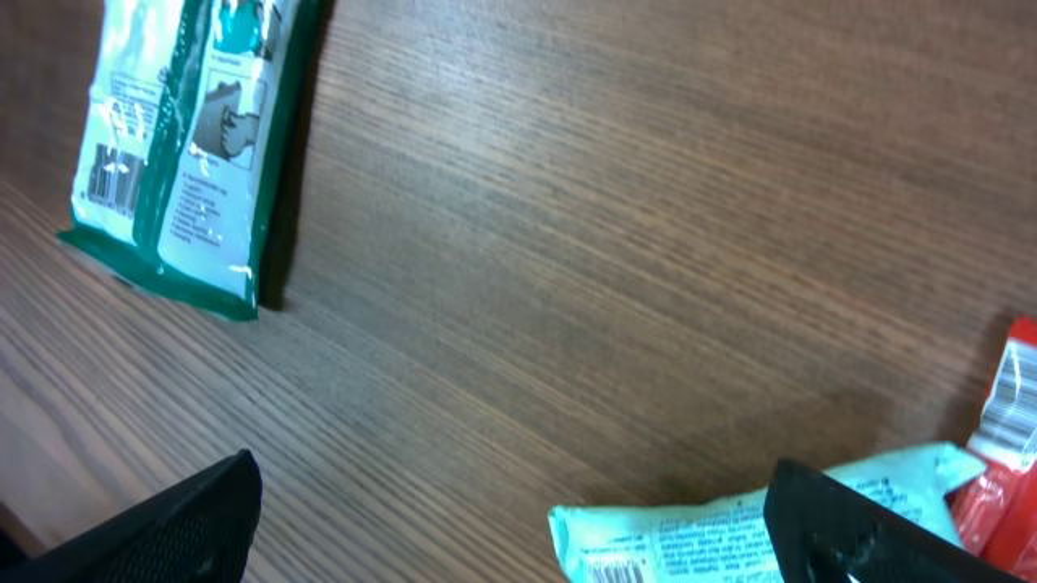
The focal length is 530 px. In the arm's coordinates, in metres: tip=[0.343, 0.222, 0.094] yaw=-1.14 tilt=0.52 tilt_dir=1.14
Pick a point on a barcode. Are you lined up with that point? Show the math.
Barcode: pixel (117, 169)
Where the gripper would land: (614, 373)
Offset right in the image ≈ -0.256 m
Offset up in the image ≈ 0.088 m
Image right, in the arm's axes = (cos(yaw), sin(yaw)) = (cos(-1.14), sin(-1.14)) = (0.418, -0.909)
Image up, in the arm's axes = (-sin(yaw), cos(yaw)) = (0.909, 0.418)
Move = offset right * image right + offset up * image up = -0.256 * (0.418, -0.909) + 0.088 * (0.909, 0.418) = (-0.027, 0.269) m
New position = tip + move = (0.343, 0.222) + (-0.027, 0.269) = (0.316, 0.491) m
Distance to move = sqrt((-0.027)^2 + 0.269^2) = 0.270 m
Lined up (within 0.02 m)? 0.270 >= 0.02, so no
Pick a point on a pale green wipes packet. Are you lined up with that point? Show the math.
Pale green wipes packet: pixel (668, 543)
Where the gripper would land: (614, 373)
Offset right in the image ≈ 0.022 m
Offset up in the image ≈ -0.046 m
Image right, in the arm's axes = (cos(yaw), sin(yaw)) = (cos(-1.14), sin(-1.14)) = (0.418, -0.909)
Image up, in the arm's axes = (-sin(yaw), cos(yaw)) = (0.909, 0.418)
Move = offset right * image right + offset up * image up = 0.022 * (0.418, -0.909) + (-0.046) * (0.909, 0.418) = (-0.033, -0.039) m
New position = tip + move = (0.343, 0.222) + (-0.033, -0.039) = (0.310, 0.183) m
Distance to move = sqrt((-0.033)^2 + (-0.039)^2) = 0.051 m
Lined up (within 0.02 m)? 0.051 >= 0.02, so no
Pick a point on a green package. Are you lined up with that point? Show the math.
Green package: pixel (203, 59)
Where the gripper would land: (614, 373)
Offset right in the image ≈ -0.197 m
Offset up in the image ≈ 0.138 m
Image right, in the arm's axes = (cos(yaw), sin(yaw)) = (cos(-1.14), sin(-1.14)) = (0.418, -0.909)
Image up, in the arm's axes = (-sin(yaw), cos(yaw)) = (0.909, 0.418)
Move = offset right * image right + offset up * image up = -0.197 * (0.418, -0.909) + 0.138 * (0.909, 0.418) = (0.043, 0.237) m
New position = tip + move = (0.343, 0.222) + (0.043, 0.237) = (0.386, 0.459) m
Distance to move = sqrt(0.043^2 + 0.237^2) = 0.241 m
Lined up (within 0.02 m)? 0.241 >= 0.02, so no
